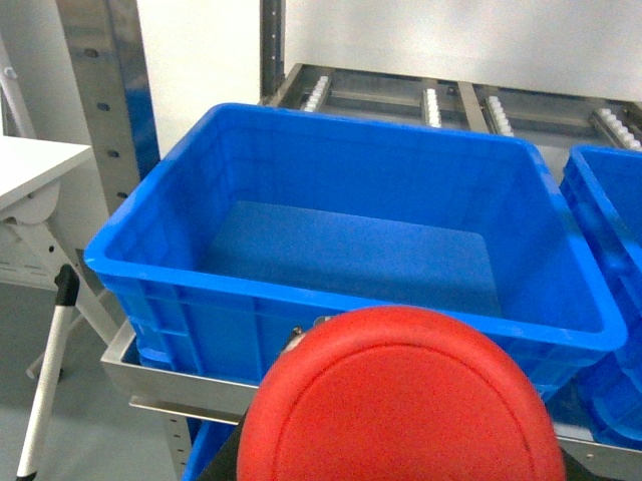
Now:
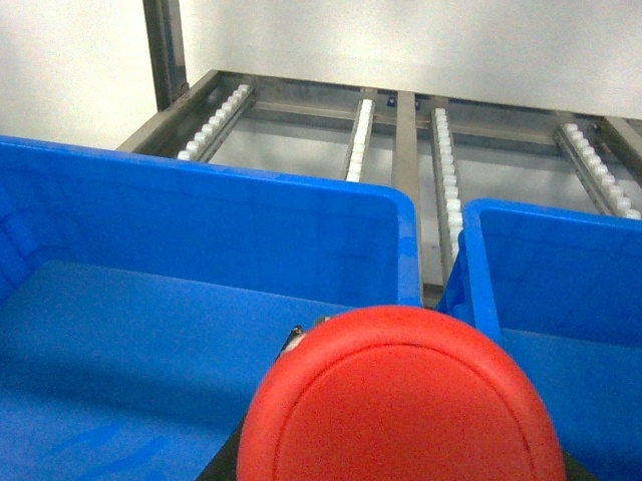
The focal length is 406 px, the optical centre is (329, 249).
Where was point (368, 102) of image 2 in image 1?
[432, 91]
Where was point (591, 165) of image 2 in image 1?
[626, 141]
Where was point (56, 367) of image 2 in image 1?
[274, 267]
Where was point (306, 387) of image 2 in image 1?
on the gripper
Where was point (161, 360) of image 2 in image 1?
[344, 263]
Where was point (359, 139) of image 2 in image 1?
[434, 120]
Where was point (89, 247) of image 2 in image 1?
[274, 188]
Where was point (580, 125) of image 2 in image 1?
[613, 110]
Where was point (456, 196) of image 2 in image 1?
hidden
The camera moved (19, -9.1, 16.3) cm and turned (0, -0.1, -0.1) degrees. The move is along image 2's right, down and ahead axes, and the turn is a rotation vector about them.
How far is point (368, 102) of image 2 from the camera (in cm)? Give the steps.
Match in image 1: (432, 91)
Lens distortion: small
With the camera's turn undone = (432, 91) rotated by (0, 0.1, 0.1) degrees = (433, 91)
Parallax in x = 433 - 368 = 65 px
Pixels from centre = 433 - 329 = 104 px
Depth = (focal length * move right - pixels from centre * move ahead) / parallax = (406 * 19 - 104 * 16.3) / 65 = (7714 - 1695.2) / 65 = 6018.8 / 65 = 92.6 cm
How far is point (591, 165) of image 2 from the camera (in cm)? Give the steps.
Match in image 1: (626, 141)
Lens distortion: small
With the camera's turn undone = (626, 141) rotated by (0, 0.1, 0.1) degrees = (627, 141)
Parallax in x = 627 - 591 = 36 px
Pixels from centre = 627 - 329 = 298 px
Depth = (focal length * move right - pixels from centre * move ahead) / parallax = (406 * 19 - 298 * 16.3) / 36 = (7714 - 4857.4) / 36 = 2856.6 / 36 = 79.3 cm
